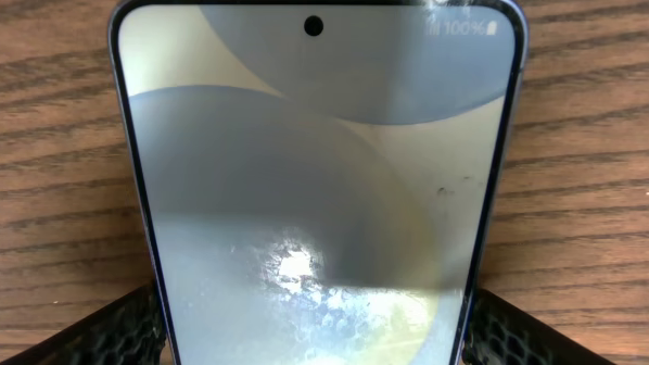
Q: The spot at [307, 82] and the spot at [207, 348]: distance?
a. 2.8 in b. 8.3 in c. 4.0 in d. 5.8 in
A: a
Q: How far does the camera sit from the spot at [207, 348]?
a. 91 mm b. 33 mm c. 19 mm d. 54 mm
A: a
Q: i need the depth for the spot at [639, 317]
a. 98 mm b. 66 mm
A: a
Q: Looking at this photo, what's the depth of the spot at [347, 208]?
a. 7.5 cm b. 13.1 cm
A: a
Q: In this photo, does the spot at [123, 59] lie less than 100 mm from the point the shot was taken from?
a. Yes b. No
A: a
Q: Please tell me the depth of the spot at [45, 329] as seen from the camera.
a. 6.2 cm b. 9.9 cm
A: b
